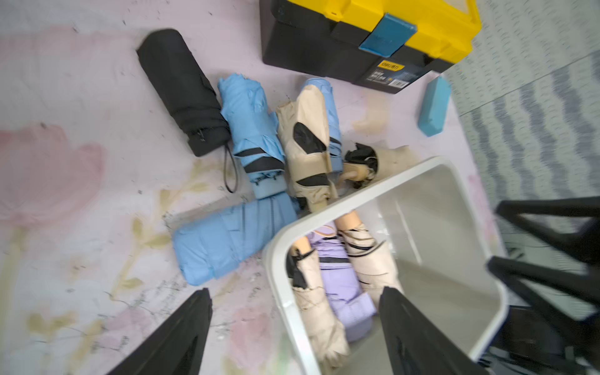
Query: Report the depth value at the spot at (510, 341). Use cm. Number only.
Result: 33.6
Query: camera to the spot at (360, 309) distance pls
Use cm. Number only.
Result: 30.2
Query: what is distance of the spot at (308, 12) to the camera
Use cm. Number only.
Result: 27.5
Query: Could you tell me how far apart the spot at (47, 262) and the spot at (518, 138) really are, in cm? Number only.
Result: 94.1
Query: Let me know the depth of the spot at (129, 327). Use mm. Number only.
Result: 241
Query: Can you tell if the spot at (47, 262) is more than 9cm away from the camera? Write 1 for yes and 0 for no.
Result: 1
